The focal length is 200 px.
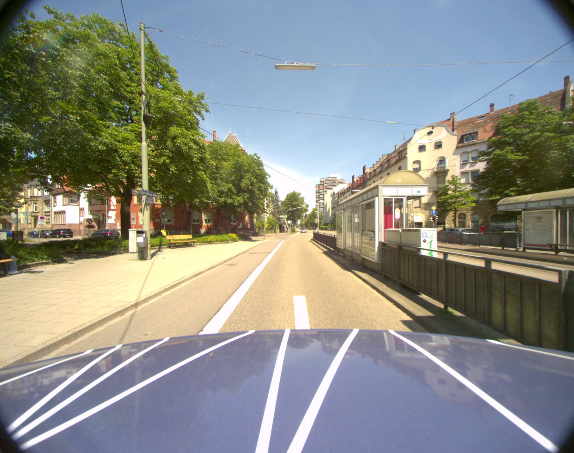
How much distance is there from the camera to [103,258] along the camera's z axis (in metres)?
9.73

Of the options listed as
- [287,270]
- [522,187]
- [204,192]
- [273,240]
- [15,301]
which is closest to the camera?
[15,301]

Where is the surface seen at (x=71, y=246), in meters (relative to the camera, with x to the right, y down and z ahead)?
(-12.58, 1.00, 11.71)

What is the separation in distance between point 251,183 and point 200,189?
29.3ft

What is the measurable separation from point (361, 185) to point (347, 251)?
62414 mm

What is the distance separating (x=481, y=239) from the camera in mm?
12913

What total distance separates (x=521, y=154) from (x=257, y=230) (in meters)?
36.6

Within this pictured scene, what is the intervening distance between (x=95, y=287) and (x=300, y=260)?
7366mm

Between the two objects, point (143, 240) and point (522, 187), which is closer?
point (143, 240)

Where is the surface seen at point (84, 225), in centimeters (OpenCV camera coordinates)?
(-4153, -66, 4116)

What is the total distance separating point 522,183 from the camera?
60.1 feet

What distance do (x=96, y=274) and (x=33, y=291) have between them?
1.66 m

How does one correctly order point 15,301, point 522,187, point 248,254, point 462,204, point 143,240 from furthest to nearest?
point 462,204, point 522,187, point 248,254, point 143,240, point 15,301

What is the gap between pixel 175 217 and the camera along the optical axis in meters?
32.7

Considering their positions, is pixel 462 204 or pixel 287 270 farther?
pixel 462 204

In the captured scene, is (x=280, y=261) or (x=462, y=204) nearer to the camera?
(x=280, y=261)

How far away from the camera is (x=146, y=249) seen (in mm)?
8596

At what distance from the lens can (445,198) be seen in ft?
104

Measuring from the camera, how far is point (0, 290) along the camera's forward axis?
479 centimetres

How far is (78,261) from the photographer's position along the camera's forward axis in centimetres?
892

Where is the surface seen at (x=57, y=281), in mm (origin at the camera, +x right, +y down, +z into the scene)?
(-6493, 1494, 5662)

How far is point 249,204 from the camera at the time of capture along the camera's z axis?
68.7 ft

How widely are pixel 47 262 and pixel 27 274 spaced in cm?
111
